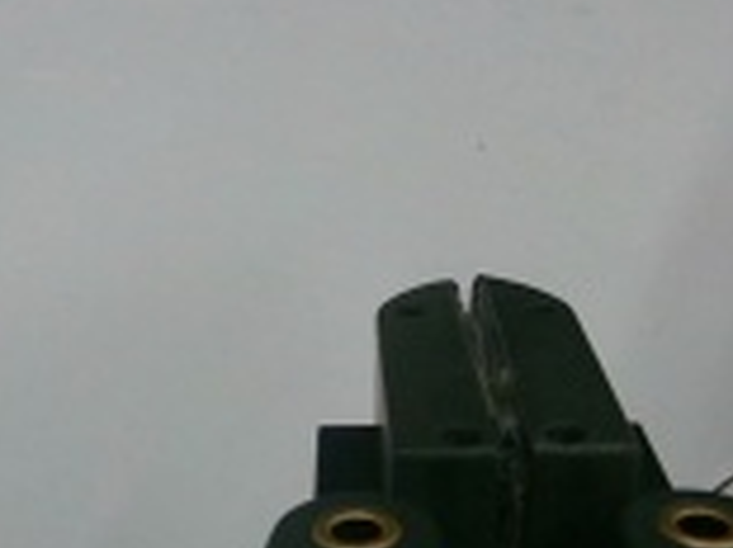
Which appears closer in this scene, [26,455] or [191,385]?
[26,455]

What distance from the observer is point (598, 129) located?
1.179 feet

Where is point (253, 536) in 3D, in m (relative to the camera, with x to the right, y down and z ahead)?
(-0.024, 0.056, 0.215)

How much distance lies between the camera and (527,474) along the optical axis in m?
0.083

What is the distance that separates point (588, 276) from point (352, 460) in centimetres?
22.0

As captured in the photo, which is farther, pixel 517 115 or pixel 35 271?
pixel 517 115

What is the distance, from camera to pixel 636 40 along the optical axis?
0.414 m

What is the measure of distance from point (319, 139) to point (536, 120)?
8.0 centimetres

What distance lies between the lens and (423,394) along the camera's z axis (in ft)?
0.308

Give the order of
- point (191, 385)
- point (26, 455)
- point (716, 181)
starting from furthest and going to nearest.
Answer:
point (716, 181) → point (191, 385) → point (26, 455)

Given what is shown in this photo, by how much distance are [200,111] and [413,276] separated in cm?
8.8

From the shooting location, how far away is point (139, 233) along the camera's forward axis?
276 millimetres

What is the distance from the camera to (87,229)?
10.73 inches

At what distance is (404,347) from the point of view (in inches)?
4.10

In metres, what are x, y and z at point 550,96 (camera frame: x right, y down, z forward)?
(0.065, -0.062, 0.370)

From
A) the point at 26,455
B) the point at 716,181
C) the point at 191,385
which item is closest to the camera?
the point at 26,455

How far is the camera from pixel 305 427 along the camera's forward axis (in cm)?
24.0

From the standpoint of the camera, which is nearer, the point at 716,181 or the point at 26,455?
the point at 26,455

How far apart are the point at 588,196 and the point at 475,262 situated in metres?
0.057

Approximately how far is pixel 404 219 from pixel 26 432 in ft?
0.417

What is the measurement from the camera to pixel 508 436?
9.0 centimetres

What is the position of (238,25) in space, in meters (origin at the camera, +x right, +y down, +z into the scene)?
(-0.043, -0.083, 0.361)

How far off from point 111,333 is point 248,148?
0.280 feet
